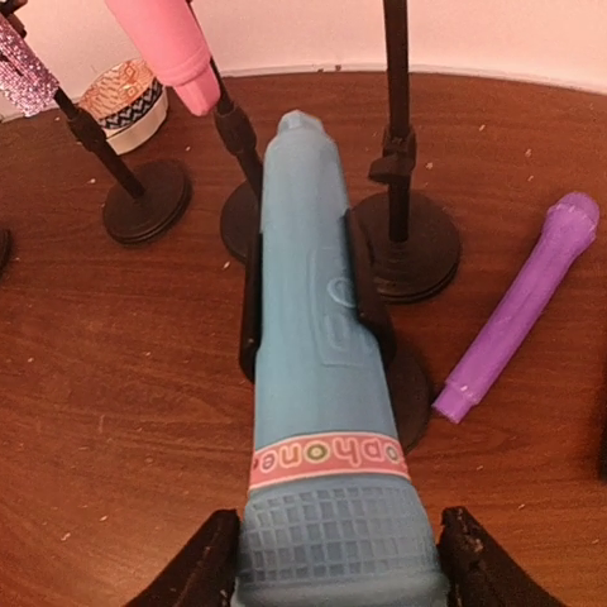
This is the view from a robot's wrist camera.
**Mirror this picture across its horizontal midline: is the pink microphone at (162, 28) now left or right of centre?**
left

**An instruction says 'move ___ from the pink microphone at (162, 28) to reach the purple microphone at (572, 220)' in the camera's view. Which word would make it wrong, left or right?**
left

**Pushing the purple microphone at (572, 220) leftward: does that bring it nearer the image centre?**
yes

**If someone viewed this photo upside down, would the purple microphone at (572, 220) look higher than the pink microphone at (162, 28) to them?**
yes

